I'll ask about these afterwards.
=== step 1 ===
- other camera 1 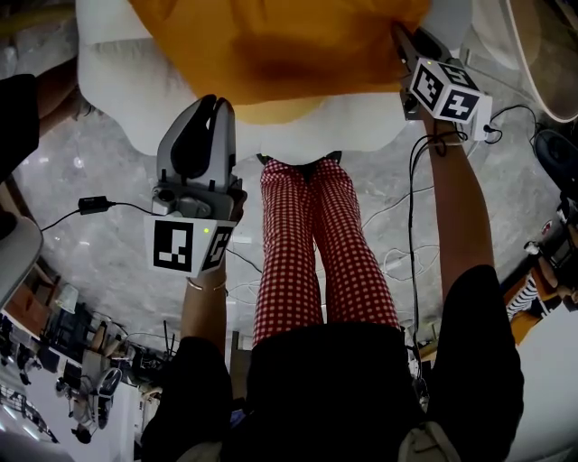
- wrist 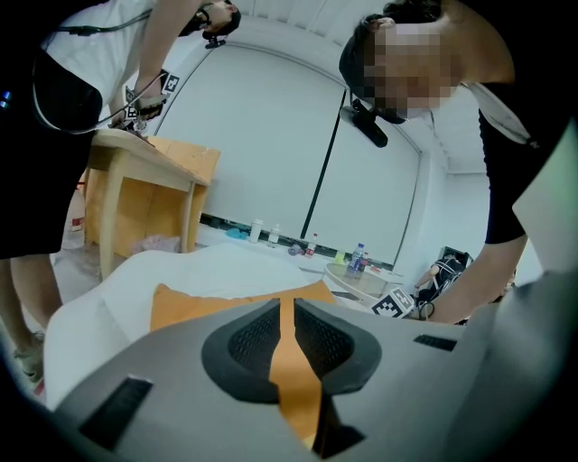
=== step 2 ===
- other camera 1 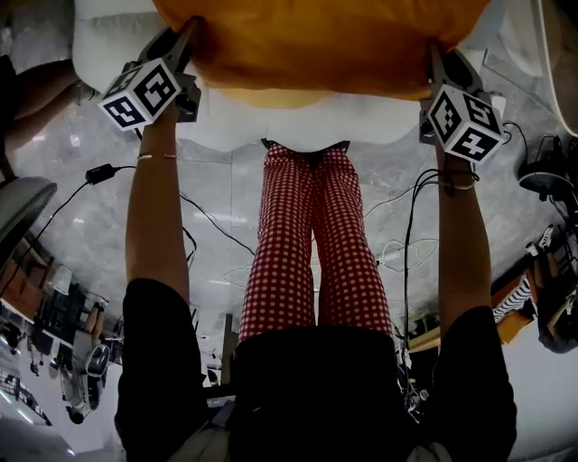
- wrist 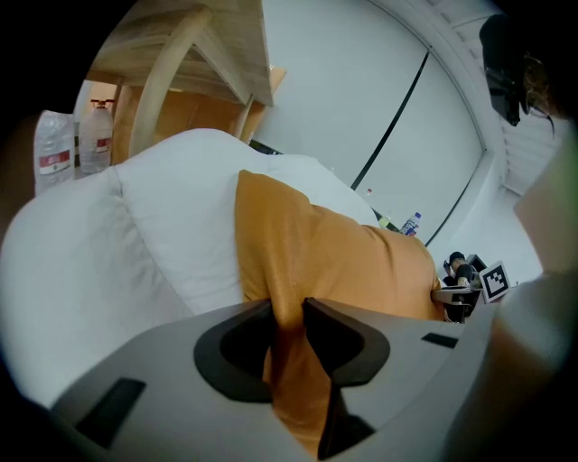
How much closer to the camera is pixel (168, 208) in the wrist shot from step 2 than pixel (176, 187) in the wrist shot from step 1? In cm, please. 47.7 centimetres
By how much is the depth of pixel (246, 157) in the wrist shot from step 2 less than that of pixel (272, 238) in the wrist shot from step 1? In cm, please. 95.6 centimetres
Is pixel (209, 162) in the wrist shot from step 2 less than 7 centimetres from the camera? no
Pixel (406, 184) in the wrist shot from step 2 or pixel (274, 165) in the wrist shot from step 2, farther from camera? pixel (406, 184) in the wrist shot from step 2
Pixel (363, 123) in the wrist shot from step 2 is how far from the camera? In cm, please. 84.1 centimetres
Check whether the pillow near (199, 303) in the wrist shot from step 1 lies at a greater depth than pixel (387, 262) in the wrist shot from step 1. no
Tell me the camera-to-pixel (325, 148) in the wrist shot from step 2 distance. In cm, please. 96.5 centimetres
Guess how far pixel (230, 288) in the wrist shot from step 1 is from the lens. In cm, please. 35.2 centimetres
